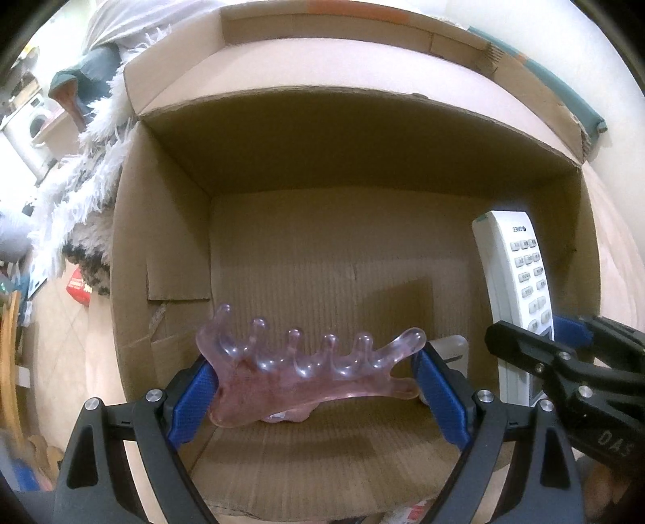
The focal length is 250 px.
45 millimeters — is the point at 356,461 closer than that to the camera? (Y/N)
N.
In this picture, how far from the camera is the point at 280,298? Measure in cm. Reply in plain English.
The z-distance from the camera to the point at 280,298 is 17.4 centimeters.
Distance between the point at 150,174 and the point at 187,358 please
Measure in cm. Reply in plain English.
The vector from the point at 150,174 to the point at 187,358 has a length of 10.2 centimeters.
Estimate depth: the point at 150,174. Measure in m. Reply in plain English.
The distance from the camera to the point at 150,174 is 0.089 meters.
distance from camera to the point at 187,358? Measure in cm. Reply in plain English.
The camera sees the point at 187,358 at a depth of 12.3 centimeters.
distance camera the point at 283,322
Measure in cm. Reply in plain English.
The point at 283,322 has a depth from the camera of 17.2 centimeters.
